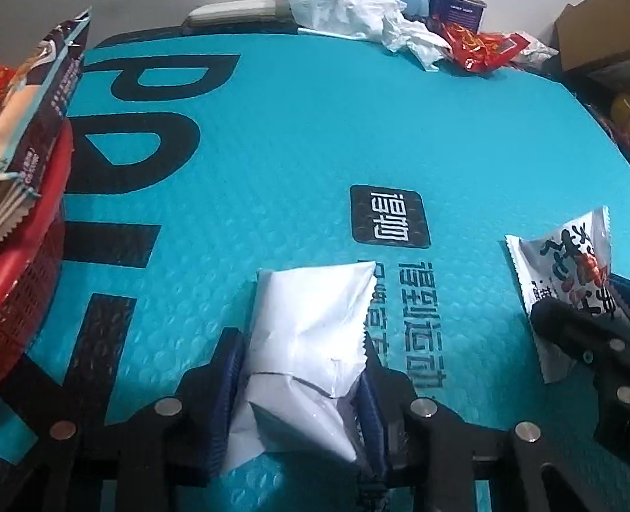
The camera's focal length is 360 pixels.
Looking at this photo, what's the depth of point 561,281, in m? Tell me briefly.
0.141 m.

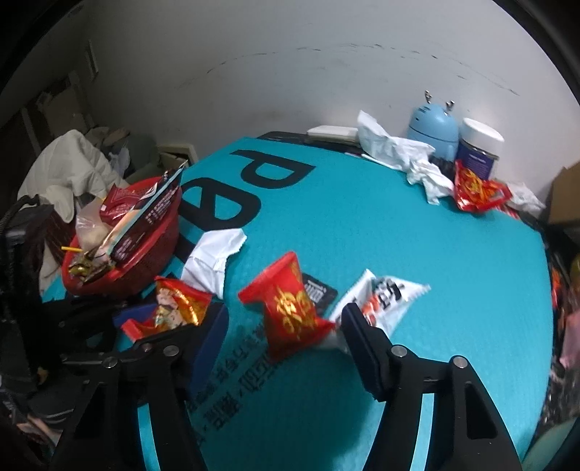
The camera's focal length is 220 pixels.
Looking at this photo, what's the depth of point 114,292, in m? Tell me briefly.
0.156 m.

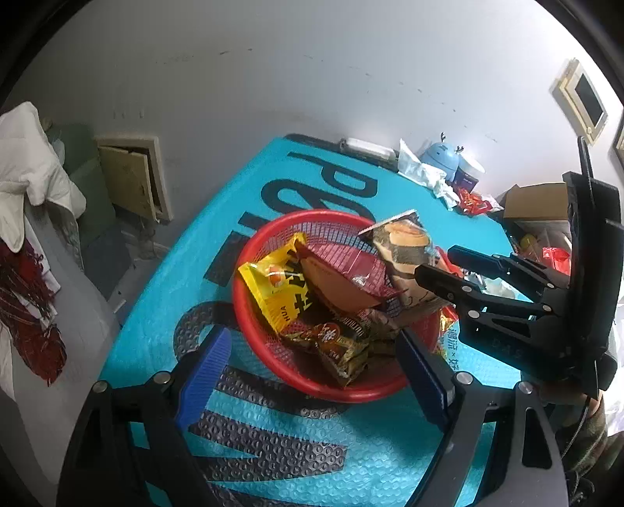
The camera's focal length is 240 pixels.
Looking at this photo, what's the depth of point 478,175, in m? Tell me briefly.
0.435 m.

